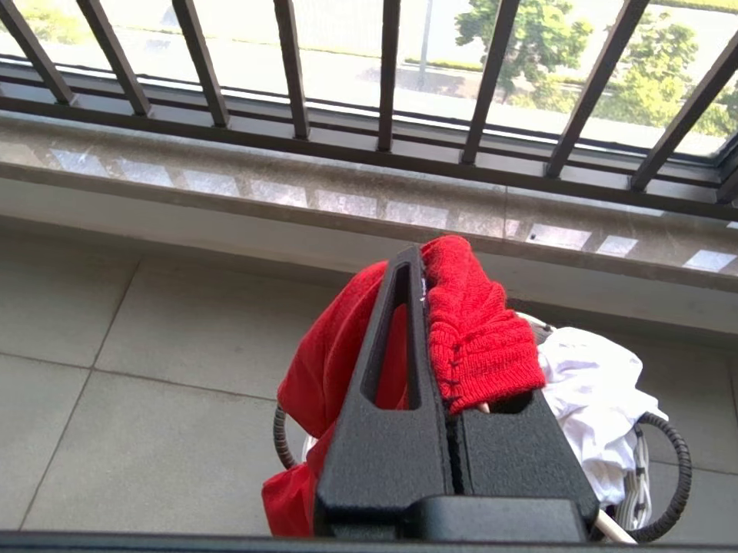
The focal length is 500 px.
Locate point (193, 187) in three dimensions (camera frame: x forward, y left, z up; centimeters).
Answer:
(80.2, 27.7, 14.1)

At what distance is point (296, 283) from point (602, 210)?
1.922 feet

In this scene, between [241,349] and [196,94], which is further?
[241,349]

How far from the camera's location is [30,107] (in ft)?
2.688

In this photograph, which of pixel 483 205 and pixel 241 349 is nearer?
pixel 483 205

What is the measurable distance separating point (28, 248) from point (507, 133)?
3.239 feet

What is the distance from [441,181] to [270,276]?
413 millimetres

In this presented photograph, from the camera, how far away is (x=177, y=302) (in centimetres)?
100.7

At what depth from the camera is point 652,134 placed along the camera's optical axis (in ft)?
2.367

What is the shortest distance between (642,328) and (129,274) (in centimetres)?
102.6

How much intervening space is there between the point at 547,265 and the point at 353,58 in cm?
43.6

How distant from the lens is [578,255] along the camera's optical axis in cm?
75.5

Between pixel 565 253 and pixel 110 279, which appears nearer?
pixel 565 253

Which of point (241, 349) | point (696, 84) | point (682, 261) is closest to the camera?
point (696, 84)

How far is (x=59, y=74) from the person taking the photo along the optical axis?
30.59 inches

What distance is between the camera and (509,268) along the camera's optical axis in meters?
0.823

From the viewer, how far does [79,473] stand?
0.857 metres

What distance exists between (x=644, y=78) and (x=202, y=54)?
1.896 ft

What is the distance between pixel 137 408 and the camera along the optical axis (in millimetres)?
910

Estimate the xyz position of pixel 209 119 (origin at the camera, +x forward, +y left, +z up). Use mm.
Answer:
(789, 248, 245)

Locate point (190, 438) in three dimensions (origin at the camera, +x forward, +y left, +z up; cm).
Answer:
(88.5, 31.4, -28.5)

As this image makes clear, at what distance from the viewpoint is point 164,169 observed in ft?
2.693

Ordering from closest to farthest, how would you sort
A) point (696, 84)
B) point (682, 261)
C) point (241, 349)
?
point (696, 84) → point (682, 261) → point (241, 349)
